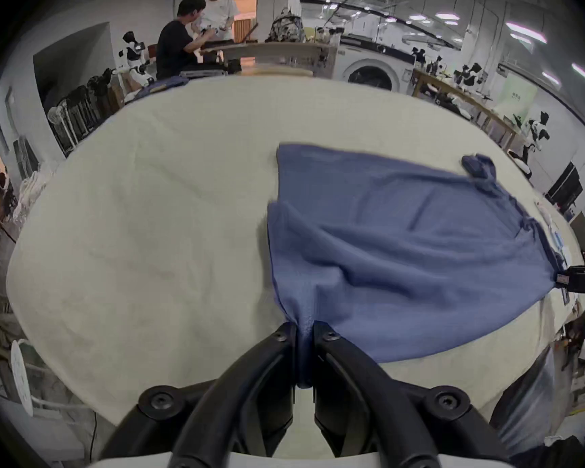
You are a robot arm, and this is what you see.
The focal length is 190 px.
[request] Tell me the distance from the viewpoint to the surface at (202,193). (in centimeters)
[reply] It's roughly 22.8 cm from the lens.
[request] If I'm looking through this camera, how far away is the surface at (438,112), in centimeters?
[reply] Close to 64.5 cm.
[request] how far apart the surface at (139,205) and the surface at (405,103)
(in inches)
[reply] 37.2 in or so.
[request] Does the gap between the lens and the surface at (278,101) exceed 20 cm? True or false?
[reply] true
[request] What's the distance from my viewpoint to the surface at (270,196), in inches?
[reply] Roughly 9.2 in.
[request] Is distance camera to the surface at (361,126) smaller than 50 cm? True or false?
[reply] true
